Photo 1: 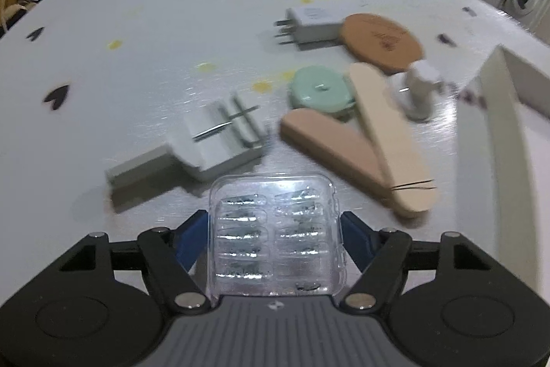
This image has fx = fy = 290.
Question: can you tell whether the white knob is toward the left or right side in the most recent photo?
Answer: right

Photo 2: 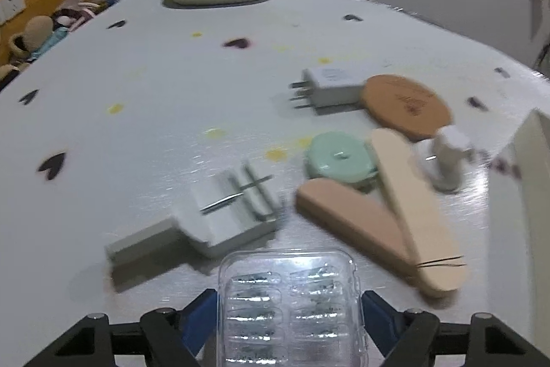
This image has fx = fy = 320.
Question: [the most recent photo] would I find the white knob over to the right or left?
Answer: right

